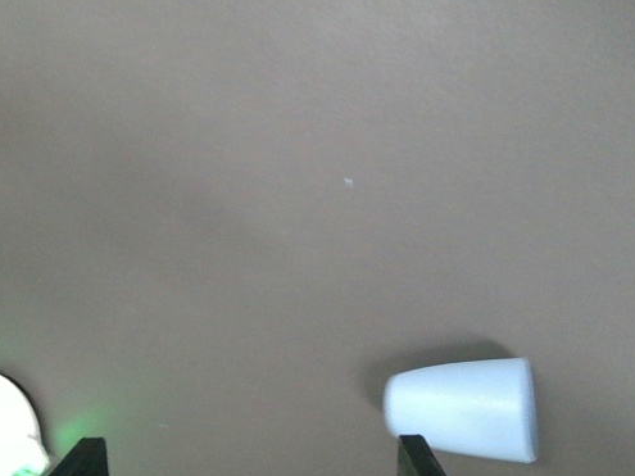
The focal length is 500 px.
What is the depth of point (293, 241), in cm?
46.4
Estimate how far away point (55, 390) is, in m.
0.62
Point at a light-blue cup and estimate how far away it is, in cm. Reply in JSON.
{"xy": [471, 408], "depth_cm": 37.4}
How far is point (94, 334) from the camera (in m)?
0.58
